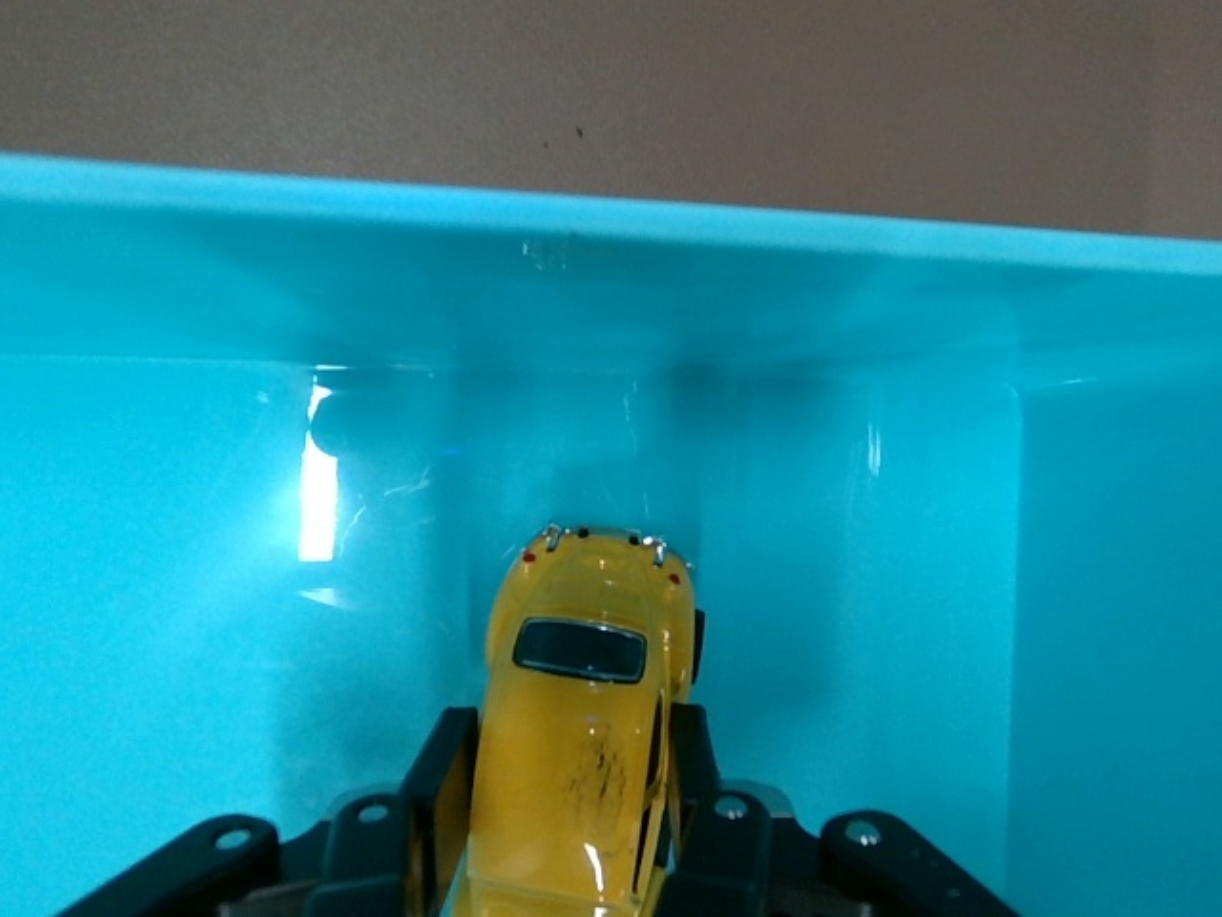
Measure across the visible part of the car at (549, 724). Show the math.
Real size ~ 3.8 cm
Edge pixels: (479, 716), (670, 740)
Apparent size = sqrt((670 - 479)**2 + (740 - 716)**2) = 193 px
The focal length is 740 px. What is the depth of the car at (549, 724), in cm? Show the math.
Distance from the camera = focal length * real size / apparent size = 740 * 3.8 / 193 = 14.6 cm
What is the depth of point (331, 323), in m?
0.14
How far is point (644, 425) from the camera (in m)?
0.18
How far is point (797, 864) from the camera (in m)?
0.11
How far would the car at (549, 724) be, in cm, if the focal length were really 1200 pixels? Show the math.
Distance from the camera = focal length * real size / apparent size = 1200 * 3.8 / 193 = 23.6 cm
